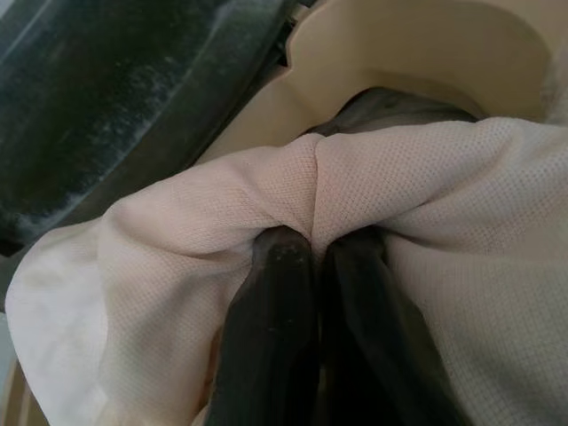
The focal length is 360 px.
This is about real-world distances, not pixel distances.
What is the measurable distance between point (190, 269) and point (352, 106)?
1.189 feet

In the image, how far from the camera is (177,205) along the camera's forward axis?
91 millimetres

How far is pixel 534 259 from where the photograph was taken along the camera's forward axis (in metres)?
0.065

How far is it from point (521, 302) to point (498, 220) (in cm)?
2.0

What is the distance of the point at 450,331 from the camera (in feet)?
0.215

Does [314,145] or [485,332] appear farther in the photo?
[314,145]

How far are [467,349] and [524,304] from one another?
12mm

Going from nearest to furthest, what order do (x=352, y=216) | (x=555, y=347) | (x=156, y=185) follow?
1. (x=555, y=347)
2. (x=352, y=216)
3. (x=156, y=185)

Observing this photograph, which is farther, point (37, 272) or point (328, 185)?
point (37, 272)

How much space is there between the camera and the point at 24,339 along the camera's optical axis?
0.109m

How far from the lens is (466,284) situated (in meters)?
0.070

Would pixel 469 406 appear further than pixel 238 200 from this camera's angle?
No

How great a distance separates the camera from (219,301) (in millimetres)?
86

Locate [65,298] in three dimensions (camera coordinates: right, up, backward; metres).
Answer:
(-0.067, -0.026, -0.108)

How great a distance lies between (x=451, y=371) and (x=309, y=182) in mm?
46

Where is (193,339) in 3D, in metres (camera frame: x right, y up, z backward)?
(-0.022, -0.029, -0.083)

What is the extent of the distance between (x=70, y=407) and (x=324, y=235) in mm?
87

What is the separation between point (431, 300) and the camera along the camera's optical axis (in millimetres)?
72

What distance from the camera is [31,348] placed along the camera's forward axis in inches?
4.25

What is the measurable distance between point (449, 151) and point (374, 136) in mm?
16

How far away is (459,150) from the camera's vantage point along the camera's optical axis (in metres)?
0.075

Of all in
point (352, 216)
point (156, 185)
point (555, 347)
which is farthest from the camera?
point (156, 185)

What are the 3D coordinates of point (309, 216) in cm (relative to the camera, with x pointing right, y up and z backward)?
(0.5, -0.1, -8.3)
